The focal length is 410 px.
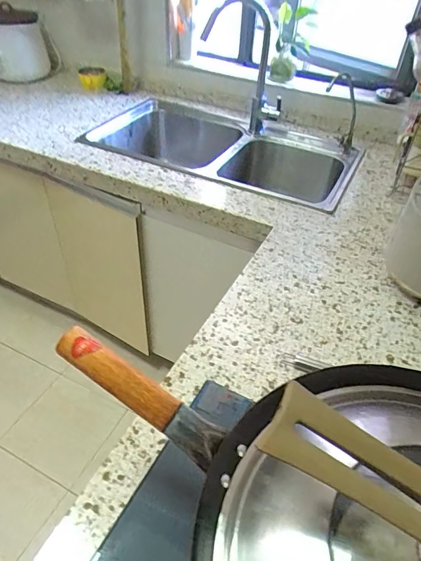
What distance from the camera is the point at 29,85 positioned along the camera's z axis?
4.644 feet

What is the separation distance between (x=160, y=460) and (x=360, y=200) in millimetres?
756

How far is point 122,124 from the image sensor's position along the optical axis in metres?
1.325

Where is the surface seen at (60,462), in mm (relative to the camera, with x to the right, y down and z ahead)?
(-462, 560, 1259)

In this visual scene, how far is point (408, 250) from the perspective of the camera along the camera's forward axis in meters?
0.731

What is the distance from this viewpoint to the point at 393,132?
1.171 meters

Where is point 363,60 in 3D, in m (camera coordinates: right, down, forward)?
(0.486, -0.697, 1.295)

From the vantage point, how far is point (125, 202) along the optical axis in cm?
104.7

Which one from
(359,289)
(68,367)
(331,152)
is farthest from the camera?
(68,367)

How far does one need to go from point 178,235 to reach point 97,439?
2.449ft

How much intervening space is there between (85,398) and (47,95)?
1.051 metres

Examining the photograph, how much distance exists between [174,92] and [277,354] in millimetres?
1146

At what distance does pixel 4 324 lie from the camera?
1670 millimetres

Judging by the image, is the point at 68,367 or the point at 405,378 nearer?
the point at 405,378

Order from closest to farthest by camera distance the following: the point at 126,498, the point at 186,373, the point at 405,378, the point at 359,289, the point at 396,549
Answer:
the point at 396,549, the point at 405,378, the point at 126,498, the point at 186,373, the point at 359,289

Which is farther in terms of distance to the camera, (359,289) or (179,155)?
(179,155)

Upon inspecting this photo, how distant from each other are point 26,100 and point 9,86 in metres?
0.107

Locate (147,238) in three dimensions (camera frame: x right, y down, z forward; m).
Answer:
(-0.168, -0.111, 1.086)

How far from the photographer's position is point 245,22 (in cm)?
132.5

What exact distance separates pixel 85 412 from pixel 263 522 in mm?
1154

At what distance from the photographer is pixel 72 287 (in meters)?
1.534

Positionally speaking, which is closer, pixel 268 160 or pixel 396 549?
pixel 396 549

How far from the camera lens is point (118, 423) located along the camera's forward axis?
54.02 inches
